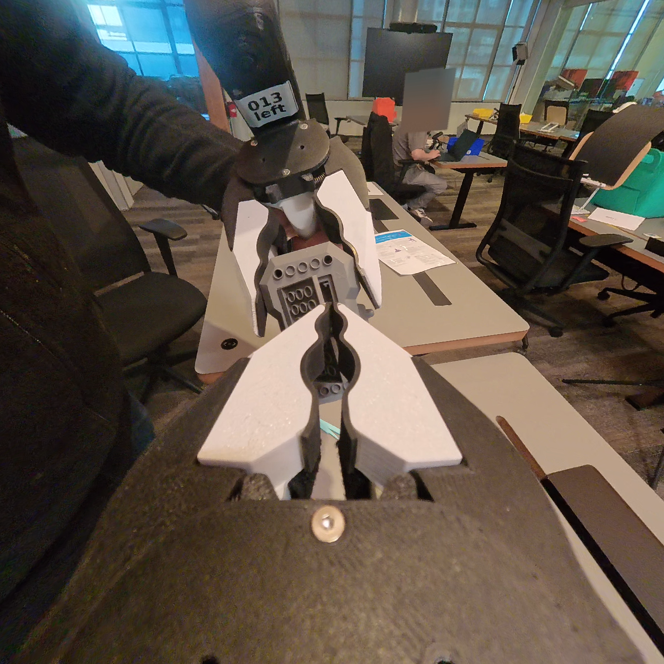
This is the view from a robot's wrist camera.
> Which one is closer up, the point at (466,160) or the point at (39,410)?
the point at (39,410)
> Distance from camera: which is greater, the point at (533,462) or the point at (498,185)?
the point at (498,185)
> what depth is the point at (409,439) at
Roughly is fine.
7 centimeters
